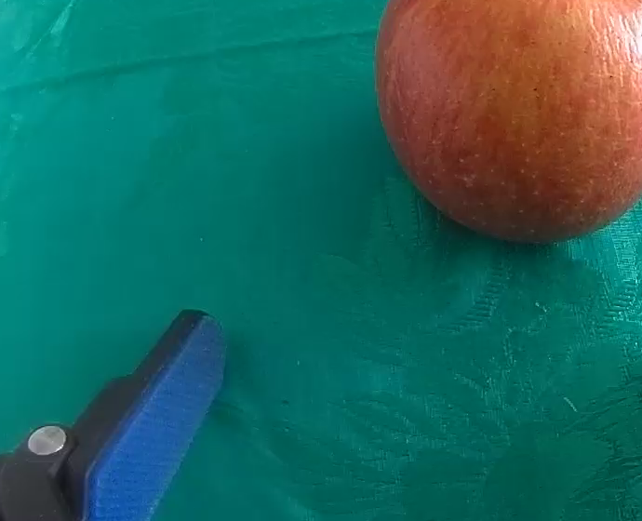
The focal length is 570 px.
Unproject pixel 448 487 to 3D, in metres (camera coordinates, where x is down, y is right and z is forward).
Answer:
(0.045, 0.022, 0.103)

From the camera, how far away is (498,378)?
0.361 ft

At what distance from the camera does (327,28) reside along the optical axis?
16.5cm

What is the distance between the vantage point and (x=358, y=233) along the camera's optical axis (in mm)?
132

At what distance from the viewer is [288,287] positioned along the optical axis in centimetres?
12.9

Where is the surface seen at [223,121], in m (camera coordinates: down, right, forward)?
(-0.037, -0.028, 0.156)

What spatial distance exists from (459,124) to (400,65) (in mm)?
15

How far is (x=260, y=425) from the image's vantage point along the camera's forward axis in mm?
117

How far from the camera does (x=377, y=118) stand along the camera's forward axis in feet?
0.478

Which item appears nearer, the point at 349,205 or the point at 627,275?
the point at 627,275

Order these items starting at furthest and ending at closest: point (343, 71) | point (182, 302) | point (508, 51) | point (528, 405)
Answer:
1. point (343, 71)
2. point (182, 302)
3. point (528, 405)
4. point (508, 51)

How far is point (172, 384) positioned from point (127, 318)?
3.9cm

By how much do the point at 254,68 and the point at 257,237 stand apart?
5.7 centimetres

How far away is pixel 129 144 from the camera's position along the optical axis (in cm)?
16.0

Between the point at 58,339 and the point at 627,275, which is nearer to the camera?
the point at 627,275

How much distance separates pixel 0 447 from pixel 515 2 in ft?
0.498

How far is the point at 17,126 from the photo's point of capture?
17.5 cm

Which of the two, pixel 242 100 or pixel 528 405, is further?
pixel 242 100

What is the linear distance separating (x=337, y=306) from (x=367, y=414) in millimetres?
25

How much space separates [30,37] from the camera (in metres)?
0.199

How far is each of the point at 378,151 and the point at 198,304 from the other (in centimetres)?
5.8

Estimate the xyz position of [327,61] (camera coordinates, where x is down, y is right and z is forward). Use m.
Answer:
(-0.057, 0.001, 0.159)

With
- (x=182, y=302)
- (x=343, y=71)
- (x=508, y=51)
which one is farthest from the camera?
(x=343, y=71)
